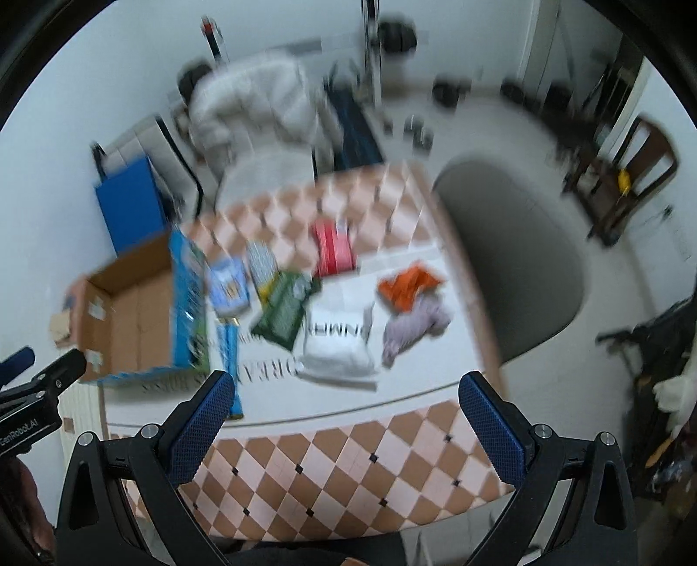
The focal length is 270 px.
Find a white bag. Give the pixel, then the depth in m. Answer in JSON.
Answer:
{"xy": [338, 344], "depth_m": 0.410}

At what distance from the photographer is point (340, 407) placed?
0.412 metres

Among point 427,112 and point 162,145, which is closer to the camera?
point 162,145

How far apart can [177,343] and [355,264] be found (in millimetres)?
339

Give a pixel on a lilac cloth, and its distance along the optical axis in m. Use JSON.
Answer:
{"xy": [414, 327], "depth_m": 0.417}

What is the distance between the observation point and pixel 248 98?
2.527ft

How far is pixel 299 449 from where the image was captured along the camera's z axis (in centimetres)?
39.3

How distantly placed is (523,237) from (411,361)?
293mm

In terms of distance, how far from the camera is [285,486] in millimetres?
370

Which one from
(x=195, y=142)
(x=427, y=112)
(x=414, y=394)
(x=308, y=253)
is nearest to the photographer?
(x=414, y=394)

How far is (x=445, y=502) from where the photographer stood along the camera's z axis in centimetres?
33.9

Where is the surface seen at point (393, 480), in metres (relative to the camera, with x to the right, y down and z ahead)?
(0.077, 0.308, 0.363)

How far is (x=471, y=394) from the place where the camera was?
10.4 cm

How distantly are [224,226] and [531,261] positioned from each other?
2.059ft

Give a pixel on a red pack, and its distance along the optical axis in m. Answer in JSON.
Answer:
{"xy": [333, 253], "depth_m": 0.481}

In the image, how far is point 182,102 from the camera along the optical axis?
1.283m

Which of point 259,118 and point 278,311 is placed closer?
point 278,311

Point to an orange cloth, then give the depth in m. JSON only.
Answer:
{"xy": [407, 285], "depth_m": 0.428}

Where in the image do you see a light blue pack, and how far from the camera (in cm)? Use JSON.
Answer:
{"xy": [228, 285], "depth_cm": 48.2}

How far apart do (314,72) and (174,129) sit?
1.093 metres

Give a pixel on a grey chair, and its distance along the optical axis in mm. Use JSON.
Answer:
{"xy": [510, 253], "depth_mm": 407}

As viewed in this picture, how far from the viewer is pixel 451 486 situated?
1.143 feet

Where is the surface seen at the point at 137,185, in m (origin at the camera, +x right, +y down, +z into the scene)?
(-0.872, -0.463, 0.784)
